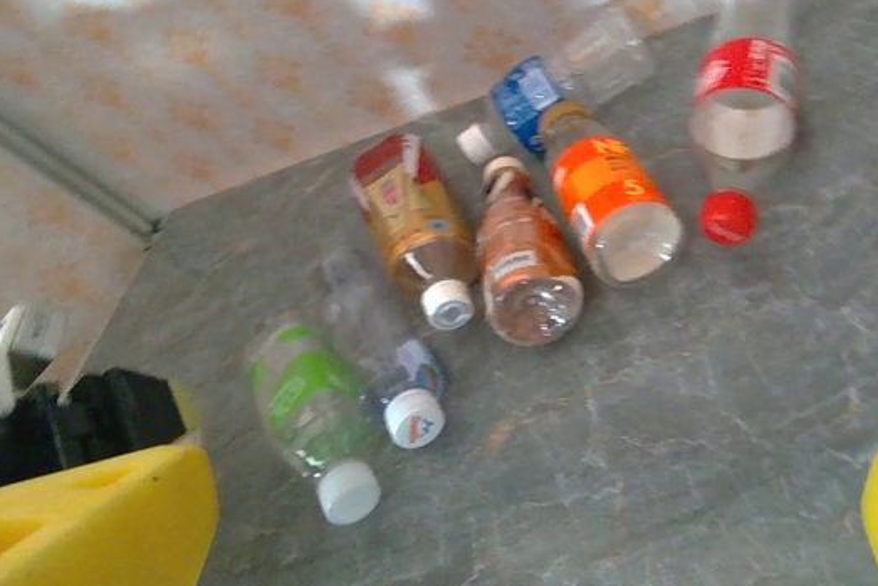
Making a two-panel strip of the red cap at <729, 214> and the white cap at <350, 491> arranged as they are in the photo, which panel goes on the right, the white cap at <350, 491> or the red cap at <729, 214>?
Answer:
The red cap.
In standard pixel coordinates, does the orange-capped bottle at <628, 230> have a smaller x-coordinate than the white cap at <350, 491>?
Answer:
No.
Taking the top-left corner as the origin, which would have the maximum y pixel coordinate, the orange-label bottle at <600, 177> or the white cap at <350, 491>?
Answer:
The white cap.
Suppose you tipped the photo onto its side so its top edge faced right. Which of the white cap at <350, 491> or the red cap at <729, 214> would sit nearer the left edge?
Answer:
The white cap.
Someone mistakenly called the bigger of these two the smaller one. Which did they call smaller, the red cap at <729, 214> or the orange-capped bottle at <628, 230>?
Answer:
The orange-capped bottle.
